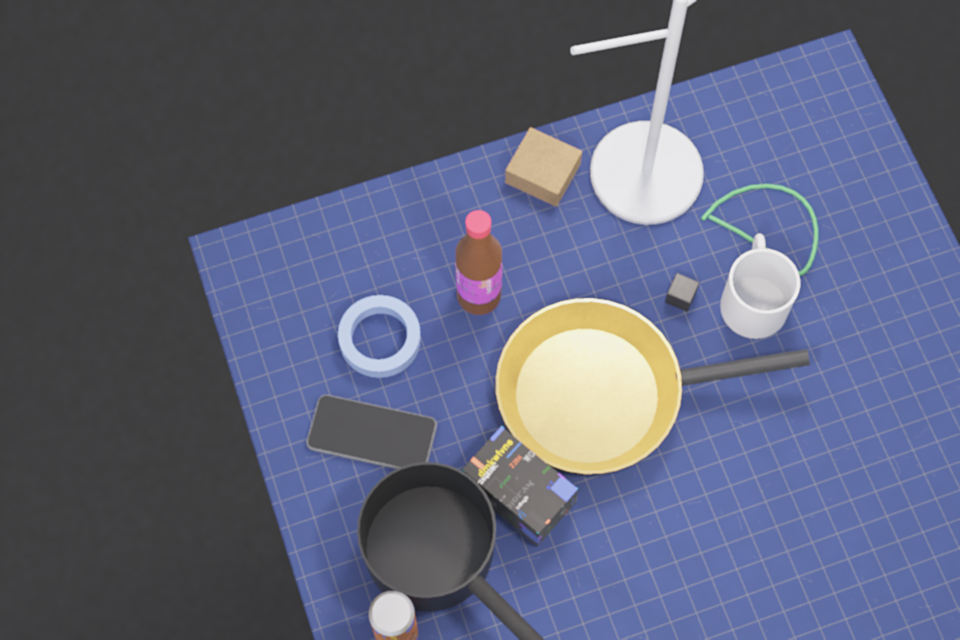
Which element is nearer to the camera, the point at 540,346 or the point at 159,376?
the point at 540,346

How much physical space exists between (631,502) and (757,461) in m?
0.17

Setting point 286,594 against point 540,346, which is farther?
point 286,594

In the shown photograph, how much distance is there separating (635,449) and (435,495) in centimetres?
26.5

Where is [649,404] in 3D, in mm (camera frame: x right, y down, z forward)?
(223, 111, 2170)

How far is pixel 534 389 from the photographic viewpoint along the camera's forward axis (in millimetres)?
2178

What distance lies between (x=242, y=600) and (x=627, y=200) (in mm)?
1194

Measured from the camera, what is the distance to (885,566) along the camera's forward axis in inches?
82.38

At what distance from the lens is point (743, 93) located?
2.35m

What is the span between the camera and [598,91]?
340.9cm

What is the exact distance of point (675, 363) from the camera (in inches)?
84.53

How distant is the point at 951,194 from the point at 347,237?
61.09 inches

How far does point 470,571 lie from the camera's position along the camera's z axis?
2.09m

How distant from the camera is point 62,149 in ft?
11.03

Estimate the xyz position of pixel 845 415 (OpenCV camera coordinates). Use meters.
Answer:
(0.480, 0.126, 2.167)

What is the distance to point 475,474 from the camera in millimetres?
2070

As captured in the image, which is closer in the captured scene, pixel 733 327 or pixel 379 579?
pixel 379 579

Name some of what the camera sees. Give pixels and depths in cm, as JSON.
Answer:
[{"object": "can", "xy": [393, 617], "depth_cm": 193.6}, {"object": "box", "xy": [521, 486], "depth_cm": 206.4}]
